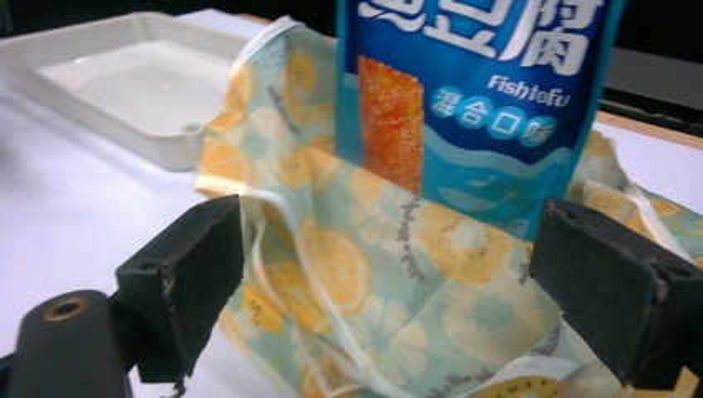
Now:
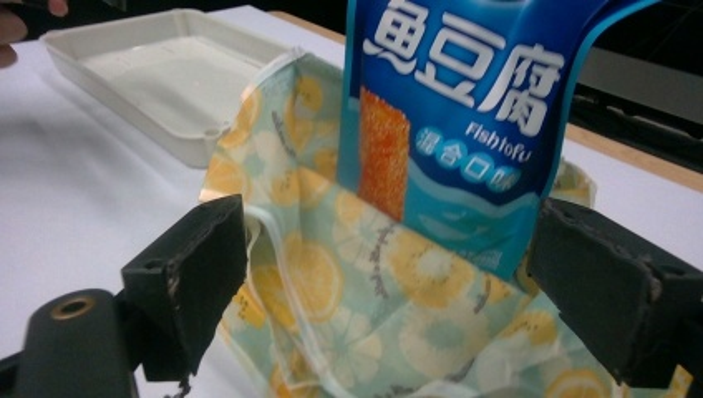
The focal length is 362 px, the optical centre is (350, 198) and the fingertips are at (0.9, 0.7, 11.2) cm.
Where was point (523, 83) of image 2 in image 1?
[553, 20]
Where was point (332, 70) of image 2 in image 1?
[324, 42]
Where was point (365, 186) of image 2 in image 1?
[373, 166]
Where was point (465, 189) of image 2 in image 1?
[491, 150]
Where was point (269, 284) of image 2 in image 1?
[281, 283]
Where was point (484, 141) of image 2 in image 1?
[512, 92]
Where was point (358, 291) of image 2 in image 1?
[389, 275]
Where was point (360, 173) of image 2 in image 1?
[365, 153]
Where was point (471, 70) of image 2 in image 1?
[489, 16]
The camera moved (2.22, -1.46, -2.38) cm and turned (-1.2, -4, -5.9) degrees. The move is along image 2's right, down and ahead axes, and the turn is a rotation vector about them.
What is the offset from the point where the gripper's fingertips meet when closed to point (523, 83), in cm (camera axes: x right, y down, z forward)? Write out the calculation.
In image 1: (553, 20)
Lens distortion: small
With the camera's turn undone = (553, 20) rotated by (1.2, 4, 5.9) degrees = (609, 27)
Shift in x = 609 - 523 = 86 px
Pixels from centre = 609 - 350 = 259 px
Depth = (focal length × move right - pixels from centre × move ahead) / shift = (362 × 2.22 - 259 × (-2.38)) / 86 = (803.64 - (-616.42)) / 86 = 1420.06 / 86 = 16.5 cm
Right of the camera = (x - centre x) × depth / focal length = (523 - 350) × 16.5 / 362 = 7.9 cm
Down from the camera = (y - centre y) × depth / focal length = (83 - 198) × 16.5 / 362 = -5.2 cm
Offset = (right, down, depth) - fingertips = (7.9, -5.2, 16.5) - (0.9, 0.7, 11.2) = (7.0, -5.9, 5.3) cm
Would the fingertips close on that exact spot? no
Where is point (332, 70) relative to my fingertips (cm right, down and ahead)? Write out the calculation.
In image 1: (324, 42)
Lens distortion: small
With the camera's turn undone = (324, 42) rotated by (1.2, 4, 5.9) degrees = (366, 33)
Shift in y = 33 - 70 = -37 px
Pixels from centre = 33 - 198 = -165 px
Depth = (focal length × move down - pixels from centre × move ahead) / shift = (362 × (-1.46) - (-165) × (-2.38)) / (-37) = (-528.52 - 392.7) / (-37) = -921.22 / (-37) = 24.9 cm
Right of the camera = (x - centre x) × depth / focal length = (332 - 350) × 24.9 / 362 = -1.2 cm
Down from the camera = (y - centre y) × depth / focal length = (70 - 198) × 24.9 / 362 = -8.8 cm
Offset = (right, down, depth) - fingertips = (-1.2, -8.8, 24.9) - (0.9, 0.7, 11.2) = (-2.1, -9.5, 13.7) cm
Would the fingertips close on that exact spot? no
